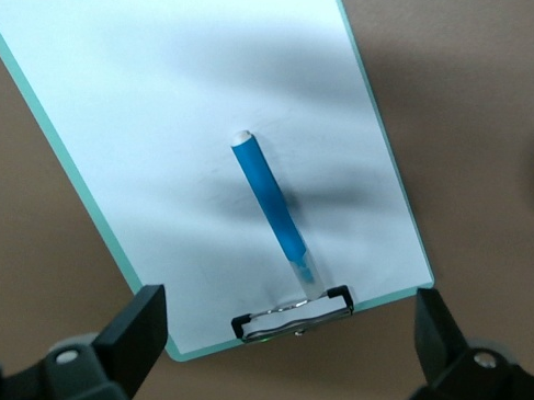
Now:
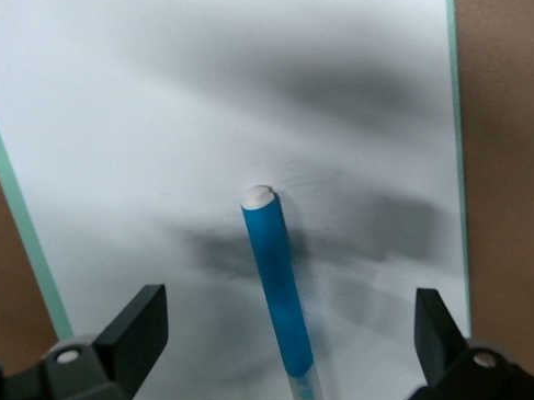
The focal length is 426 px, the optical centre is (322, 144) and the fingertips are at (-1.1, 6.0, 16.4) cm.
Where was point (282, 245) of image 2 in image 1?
[265, 169]
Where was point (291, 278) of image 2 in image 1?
[275, 190]
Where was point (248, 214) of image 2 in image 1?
[236, 149]
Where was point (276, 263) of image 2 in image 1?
[264, 181]
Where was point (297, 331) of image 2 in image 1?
[288, 226]
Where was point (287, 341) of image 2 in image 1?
[284, 236]
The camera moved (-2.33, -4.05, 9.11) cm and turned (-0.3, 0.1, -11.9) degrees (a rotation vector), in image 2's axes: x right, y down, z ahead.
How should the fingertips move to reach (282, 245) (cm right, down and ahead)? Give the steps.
Same point in image 1: (265, 169)
Lens distortion: small
Without the rotation = (265, 169) rotated by (0.3, -0.1, 11.9) degrees = (261, 154)
Parallax in y = 154 - 245 = -91 px
Pixels from centre = 154 - 144 = 10 px
Depth = (focal length · move down - pixels from centre · move ahead) / parallax = (426 · (-4.05) - 10 · 9.11) / (-91) = (-1725.3 - 91.1) / (-91) = -1816.4 / (-91) = 20.0 cm
Right of the camera = (x - centre x) · depth / focal length = (282 - 322) · 20.0 / 426 = -1.9 cm
Down from the camera = (y - centre y) · depth / focal length = (245 - 144) · 20.0 / 426 = 4.7 cm
From the fingertips = (right, down, depth) - fingertips = (-1.9, 4.7, 20.0) - (-1.1, 6.0, 16.4) = (-0.8, -1.3, 3.6) cm
Between the fingers? no
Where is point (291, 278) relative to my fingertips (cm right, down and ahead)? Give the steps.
Same point in image 1: (275, 190)
Lens distortion: small
Without the rotation = (275, 190) rotated by (0.3, -0.1, 11.9) degrees = (266, 177)
Parallax in y = 177 - 278 = -101 px
Pixels from centre = 177 - 144 = 33 px
Depth = (focal length · move down - pixels from centre · move ahead) / parallax = (426 · (-4.05) - 33 · 9.11) / (-101) = (-1725.3 - 300.63) / (-101) = -2025.93 / (-101) = 20.1 cm
Right of the camera = (x - centre x) · depth / focal length = (291 - 322) · 20.1 / 426 = -1.5 cm
Down from the camera = (y - centre y) · depth / focal length = (278 - 144) · 20.1 / 426 = 6.3 cm
From the fingertips = (right, down, depth) - fingertips = (-1.5, 6.3, 20.1) - (-1.1, 6.0, 16.4) = (-0.4, 0.3, 3.7) cm
Between the fingers? no
